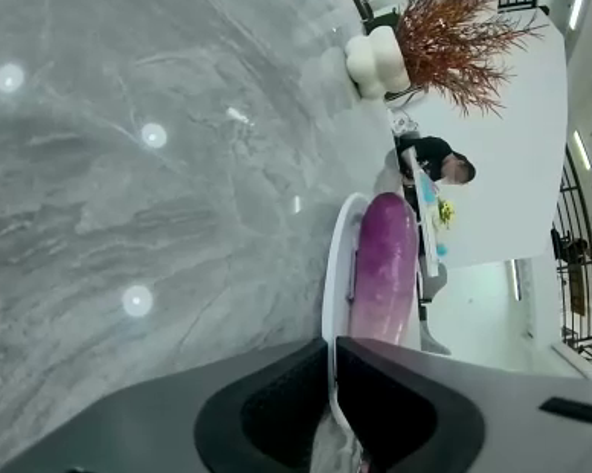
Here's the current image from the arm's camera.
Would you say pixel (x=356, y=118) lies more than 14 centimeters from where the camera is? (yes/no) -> yes
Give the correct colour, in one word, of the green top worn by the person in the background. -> Black
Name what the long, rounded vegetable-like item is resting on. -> A white plate or dish
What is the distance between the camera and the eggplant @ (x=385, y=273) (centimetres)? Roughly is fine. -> 14 centimeters
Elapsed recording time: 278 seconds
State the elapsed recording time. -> The elapsed recording time is 278 seconds.
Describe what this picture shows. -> A sideways view shows a dark gripper near a purple, eggplant-like item on a white dish on a grey marbled surface, with a person at a table and a reddish-brown plant in the background.
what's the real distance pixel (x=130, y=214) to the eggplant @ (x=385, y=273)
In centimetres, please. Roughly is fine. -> 14 centimeters
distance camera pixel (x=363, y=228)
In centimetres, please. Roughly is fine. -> 17 centimeters
